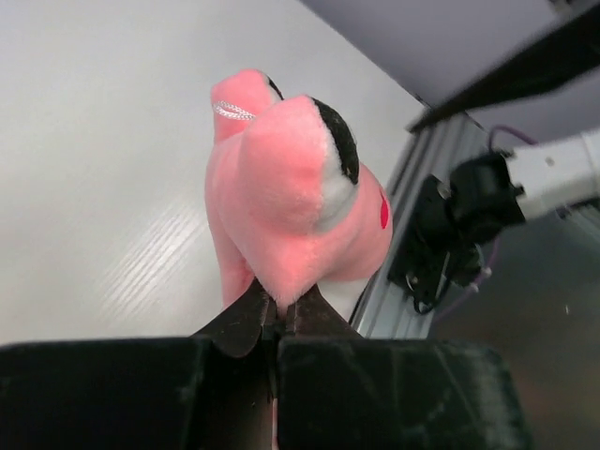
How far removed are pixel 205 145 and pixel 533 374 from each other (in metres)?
0.530

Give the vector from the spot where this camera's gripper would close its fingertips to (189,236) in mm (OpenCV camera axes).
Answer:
(-108, -10, 220)

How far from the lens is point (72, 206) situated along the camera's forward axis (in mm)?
333

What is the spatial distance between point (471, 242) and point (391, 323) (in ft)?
0.442

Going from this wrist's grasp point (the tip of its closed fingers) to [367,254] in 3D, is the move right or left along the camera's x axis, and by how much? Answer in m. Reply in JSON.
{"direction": "right", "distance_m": 0.029}

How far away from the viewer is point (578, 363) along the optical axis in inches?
21.67

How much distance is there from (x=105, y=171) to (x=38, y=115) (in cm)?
8.2

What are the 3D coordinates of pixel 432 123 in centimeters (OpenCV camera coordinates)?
(6.0, -4.9, 16.9)

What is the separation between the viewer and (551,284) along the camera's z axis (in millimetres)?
598

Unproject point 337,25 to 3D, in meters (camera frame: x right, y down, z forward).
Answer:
(0.061, -0.366, 0.652)

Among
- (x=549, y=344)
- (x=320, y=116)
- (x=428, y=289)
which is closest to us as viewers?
(x=320, y=116)

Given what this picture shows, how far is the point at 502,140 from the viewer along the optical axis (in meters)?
0.669

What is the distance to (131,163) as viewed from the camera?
37.3 centimetres

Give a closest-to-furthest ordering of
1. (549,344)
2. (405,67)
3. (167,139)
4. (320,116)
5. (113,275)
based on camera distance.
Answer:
(320,116) < (113,275) < (167,139) < (549,344) < (405,67)

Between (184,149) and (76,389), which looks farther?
(184,149)

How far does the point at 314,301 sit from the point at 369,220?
0.122 ft

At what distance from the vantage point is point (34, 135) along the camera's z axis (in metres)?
0.343

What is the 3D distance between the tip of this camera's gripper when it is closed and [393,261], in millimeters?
344

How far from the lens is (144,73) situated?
42.1cm

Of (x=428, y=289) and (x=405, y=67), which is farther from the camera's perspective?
(x=405, y=67)

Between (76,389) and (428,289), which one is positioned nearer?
(76,389)

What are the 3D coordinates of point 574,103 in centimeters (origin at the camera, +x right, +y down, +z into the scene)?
(43.1, -20.1, 57.6)

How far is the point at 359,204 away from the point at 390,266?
36.7cm

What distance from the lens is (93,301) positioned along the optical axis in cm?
31.2

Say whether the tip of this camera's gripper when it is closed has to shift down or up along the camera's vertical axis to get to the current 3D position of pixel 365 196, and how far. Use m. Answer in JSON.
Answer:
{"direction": "up", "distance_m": 0.027}

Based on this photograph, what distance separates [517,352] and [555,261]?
219mm

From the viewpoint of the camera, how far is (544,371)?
1.683 feet
